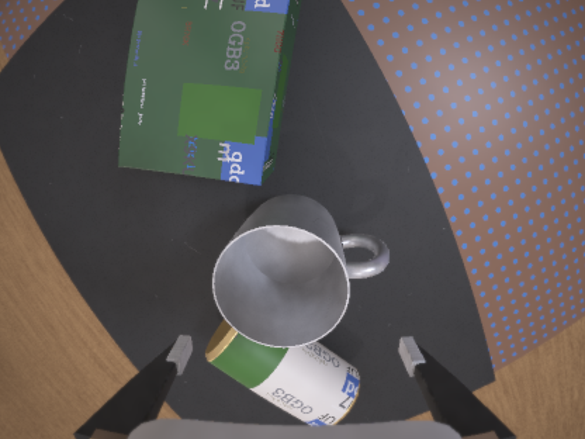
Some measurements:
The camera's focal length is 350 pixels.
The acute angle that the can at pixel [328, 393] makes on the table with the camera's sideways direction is 40 degrees.
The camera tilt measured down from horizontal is 73 degrees.
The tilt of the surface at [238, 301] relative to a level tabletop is 90 degrees.
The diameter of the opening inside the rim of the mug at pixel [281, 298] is 0.077 metres.
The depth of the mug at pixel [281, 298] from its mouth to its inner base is 0.084 metres.
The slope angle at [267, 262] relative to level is 0 degrees.
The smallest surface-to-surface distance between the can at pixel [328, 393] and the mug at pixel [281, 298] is 0.009 metres.
